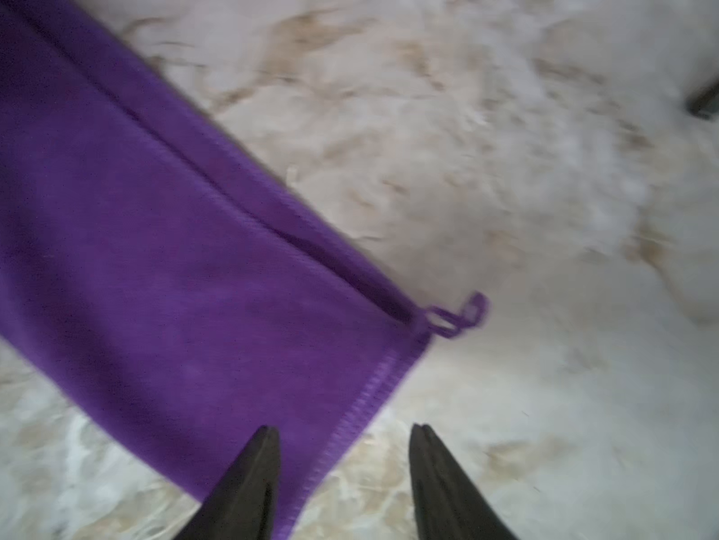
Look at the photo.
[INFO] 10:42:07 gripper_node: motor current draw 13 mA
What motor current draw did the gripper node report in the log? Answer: The gripper node reported a motor current draw of 13 mA.
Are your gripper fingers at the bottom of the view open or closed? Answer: Open, with a gap between them
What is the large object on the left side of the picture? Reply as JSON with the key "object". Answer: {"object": "purple cloth"}
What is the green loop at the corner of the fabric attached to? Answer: The loop is purple, not green; it's attached to the fabric's corner.
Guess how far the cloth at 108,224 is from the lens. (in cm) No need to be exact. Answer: Close to 16 cm.
